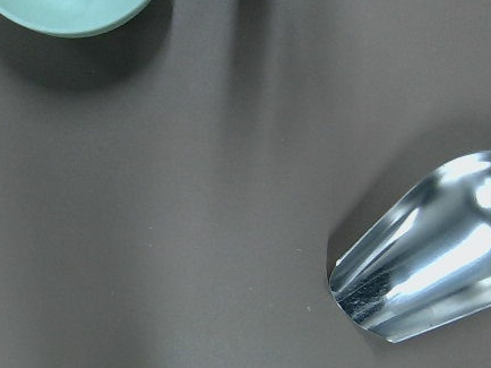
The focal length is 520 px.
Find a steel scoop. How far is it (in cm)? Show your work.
Pixel: (448, 253)
Edge pixels: (416, 185), (467, 314)
Apparent size = √((467 − 416)² + (314 − 185)²) = 139 px
Real size ≈ 9.5 cm
Distance from the camera = focal length × real size / apparent size = 520 × 9.5 / 139 = 35.5 cm
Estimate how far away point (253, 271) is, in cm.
37.5
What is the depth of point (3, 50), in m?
0.367
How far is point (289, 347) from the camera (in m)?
0.379
